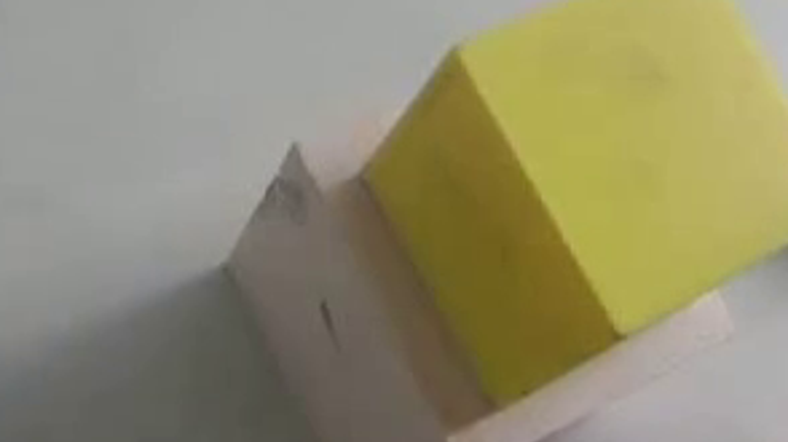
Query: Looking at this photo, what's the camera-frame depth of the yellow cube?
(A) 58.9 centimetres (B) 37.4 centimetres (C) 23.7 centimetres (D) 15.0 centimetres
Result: (C) 23.7 centimetres
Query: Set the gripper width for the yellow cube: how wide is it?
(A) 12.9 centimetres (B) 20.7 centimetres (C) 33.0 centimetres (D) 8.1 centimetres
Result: (D) 8.1 centimetres
